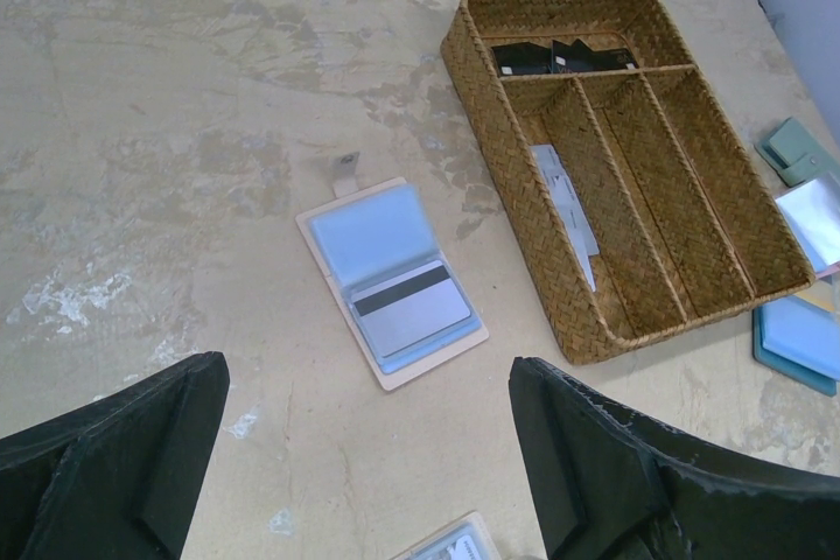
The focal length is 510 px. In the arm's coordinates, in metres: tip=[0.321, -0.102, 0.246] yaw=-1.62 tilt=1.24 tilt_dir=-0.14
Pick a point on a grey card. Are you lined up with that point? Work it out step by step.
Grey card: at (411, 315)
Where the gripper would land if lowered straight down: (299, 438)
Gap right in the picture ≈ 0.079 m
Gap up in the picture ≈ 0.094 m
Picture right, in the arm's axes = (cos(yaw), sin(yaw)) = (cos(-1.62), sin(-1.62)) = (-0.049, -0.999)
Picture up, in the arm's axes = (-sin(yaw), cos(yaw)) = (0.999, -0.049)
Move = gap right × picture right + gap up × picture up = 0.079 × (-0.049, -0.999) + 0.094 × (0.999, -0.049) = (0.090, -0.084) m
New position = tip + move = (0.321, -0.102) + (0.090, -0.084) = (0.411, -0.186) m
Distance to move = √(0.090² + (-0.084)²) = 0.123 m
Lined up (within 0.02 m)? 0.123 ≥ 0.02, so no
